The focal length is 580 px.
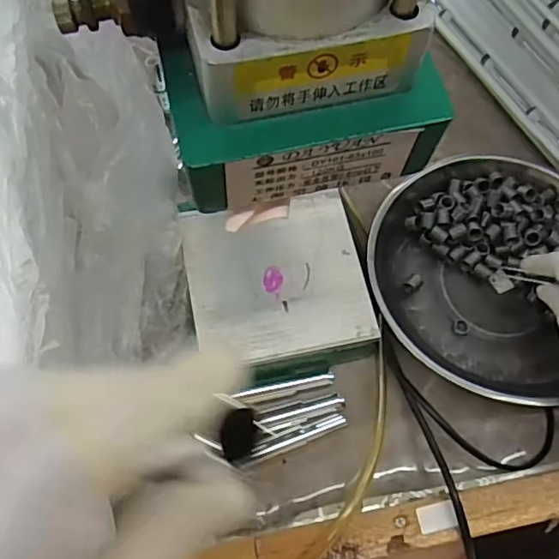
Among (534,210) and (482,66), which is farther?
(482,66)

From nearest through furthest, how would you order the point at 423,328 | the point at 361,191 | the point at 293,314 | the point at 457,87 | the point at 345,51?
the point at 345,51
the point at 293,314
the point at 423,328
the point at 361,191
the point at 457,87

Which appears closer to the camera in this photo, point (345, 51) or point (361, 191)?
point (345, 51)

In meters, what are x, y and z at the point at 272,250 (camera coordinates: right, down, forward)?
(-0.005, -0.020, 0.414)

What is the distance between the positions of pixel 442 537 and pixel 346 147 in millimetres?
277

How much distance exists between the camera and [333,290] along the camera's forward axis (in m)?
0.404

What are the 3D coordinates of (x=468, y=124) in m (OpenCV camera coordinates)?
(0.171, -0.140, 0.525)

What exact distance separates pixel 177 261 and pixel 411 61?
0.828 feet

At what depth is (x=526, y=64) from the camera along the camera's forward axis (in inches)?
19.52

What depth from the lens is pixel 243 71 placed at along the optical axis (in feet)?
0.568

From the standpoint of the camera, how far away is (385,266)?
0.445 m

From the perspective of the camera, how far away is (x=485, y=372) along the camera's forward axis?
427mm

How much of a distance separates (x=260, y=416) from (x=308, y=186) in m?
0.223

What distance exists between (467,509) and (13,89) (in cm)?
36.6

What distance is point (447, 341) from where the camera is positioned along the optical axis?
1.427ft

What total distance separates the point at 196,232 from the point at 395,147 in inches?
9.20

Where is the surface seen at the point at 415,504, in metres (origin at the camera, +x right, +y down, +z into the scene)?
(0.088, 0.146, 0.376)

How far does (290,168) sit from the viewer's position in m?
0.202

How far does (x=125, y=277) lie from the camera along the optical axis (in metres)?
0.389

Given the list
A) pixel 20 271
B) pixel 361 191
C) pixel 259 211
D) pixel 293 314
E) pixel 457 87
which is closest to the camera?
pixel 259 211

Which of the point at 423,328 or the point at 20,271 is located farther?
the point at 423,328

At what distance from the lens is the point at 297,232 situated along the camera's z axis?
1.374 feet

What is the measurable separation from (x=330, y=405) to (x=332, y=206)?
0.144 m
